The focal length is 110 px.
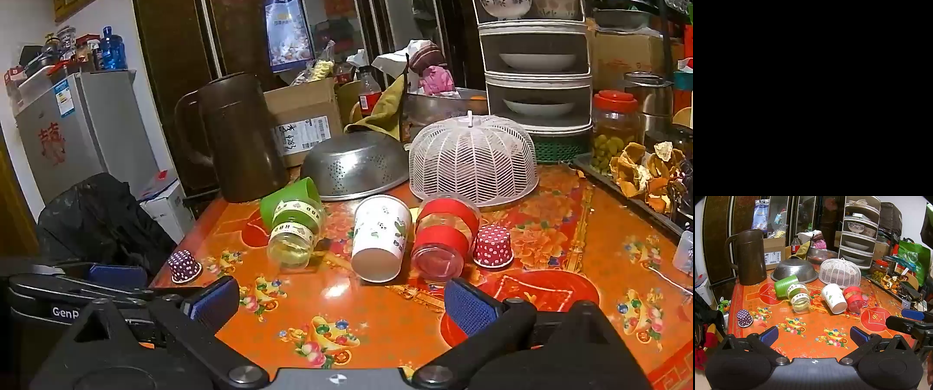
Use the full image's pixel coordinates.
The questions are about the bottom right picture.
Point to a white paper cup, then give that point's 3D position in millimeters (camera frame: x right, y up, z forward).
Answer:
(834, 298), at (61, 9, 326)

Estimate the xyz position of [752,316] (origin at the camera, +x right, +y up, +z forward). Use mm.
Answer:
(-189, -46, 305)

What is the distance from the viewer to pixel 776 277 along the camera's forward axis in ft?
1.69

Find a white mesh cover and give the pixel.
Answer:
(841, 273)

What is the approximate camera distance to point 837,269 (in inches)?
18.89

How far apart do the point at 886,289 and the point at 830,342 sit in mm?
471

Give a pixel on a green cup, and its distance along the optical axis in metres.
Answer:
(784, 287), 0.365 metres

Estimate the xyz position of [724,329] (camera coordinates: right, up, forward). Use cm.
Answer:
(-86.5, -27.0, 79.2)

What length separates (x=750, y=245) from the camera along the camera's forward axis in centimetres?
37.9

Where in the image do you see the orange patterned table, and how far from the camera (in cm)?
(814,320), 32.3 cm

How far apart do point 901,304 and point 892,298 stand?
7.5 cm

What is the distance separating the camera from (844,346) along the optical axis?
0.26 metres

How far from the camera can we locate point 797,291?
330 mm

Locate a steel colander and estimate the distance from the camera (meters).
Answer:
[794,270], 0.491 meters

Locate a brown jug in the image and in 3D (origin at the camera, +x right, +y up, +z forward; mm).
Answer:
(750, 257), at (-284, 197, 407)

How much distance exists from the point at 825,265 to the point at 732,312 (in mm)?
448

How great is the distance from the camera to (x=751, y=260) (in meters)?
0.42

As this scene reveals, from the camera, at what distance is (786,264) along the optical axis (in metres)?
0.51

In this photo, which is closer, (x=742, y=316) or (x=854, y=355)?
(x=854, y=355)

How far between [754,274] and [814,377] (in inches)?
20.48

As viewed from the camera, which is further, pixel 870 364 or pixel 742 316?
pixel 742 316

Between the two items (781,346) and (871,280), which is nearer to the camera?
(781,346)

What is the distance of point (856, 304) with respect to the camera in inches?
13.41
